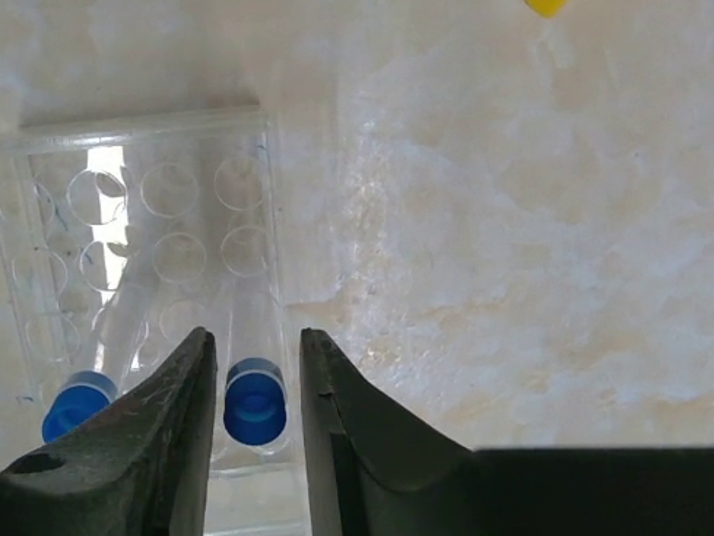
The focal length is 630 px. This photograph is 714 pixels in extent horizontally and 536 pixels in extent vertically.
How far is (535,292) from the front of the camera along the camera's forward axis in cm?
23.0

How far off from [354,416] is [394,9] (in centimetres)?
14.0

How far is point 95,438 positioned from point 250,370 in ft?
0.185

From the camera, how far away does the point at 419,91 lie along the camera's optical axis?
0.199 metres

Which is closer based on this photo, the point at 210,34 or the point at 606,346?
the point at 210,34

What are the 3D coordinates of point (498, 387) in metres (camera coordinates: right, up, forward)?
(0.051, -0.043, 0.239)

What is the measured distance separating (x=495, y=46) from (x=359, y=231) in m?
0.071

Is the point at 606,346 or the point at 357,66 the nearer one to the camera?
the point at 357,66

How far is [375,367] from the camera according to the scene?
0.742ft

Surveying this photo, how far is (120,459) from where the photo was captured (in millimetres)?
71

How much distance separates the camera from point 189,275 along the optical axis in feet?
0.662

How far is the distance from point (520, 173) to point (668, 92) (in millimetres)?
54

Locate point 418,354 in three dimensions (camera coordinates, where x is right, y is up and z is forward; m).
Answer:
(0.021, -0.030, 0.228)

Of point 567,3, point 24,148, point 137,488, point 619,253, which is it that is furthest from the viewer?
point 619,253

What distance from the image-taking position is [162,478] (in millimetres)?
78

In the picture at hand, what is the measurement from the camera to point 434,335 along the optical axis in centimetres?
22.7

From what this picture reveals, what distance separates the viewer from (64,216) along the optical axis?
0.188 metres

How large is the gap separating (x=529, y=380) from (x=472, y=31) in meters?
0.124

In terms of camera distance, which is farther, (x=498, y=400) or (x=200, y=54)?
(x=498, y=400)

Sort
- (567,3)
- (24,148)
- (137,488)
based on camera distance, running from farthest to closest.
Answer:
(567,3) → (24,148) → (137,488)

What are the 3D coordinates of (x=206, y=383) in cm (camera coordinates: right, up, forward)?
(-3.1, -2.4, 12.8)

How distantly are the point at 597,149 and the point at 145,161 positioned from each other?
5.78 inches

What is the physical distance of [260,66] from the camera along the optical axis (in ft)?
0.613
